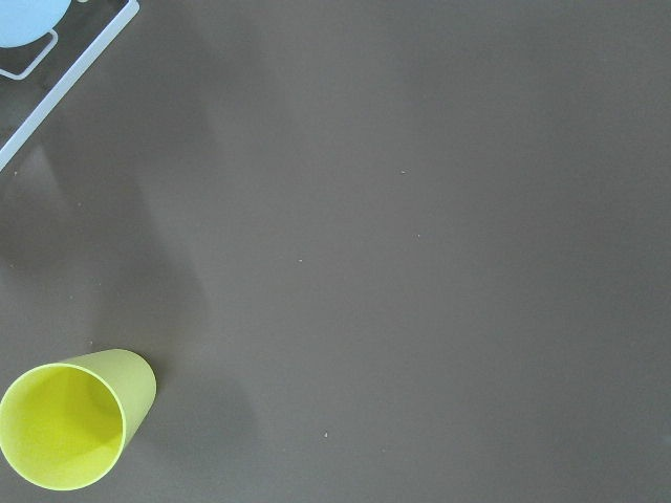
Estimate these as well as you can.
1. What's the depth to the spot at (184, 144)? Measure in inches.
14.2 in.
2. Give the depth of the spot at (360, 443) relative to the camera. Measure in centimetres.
37.1 cm.
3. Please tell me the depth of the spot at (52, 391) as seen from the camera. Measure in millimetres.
330 mm.
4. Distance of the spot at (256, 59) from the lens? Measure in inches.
14.2 in.
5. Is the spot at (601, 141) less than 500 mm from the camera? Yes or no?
Yes.
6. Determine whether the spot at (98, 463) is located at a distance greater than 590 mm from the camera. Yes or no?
No.
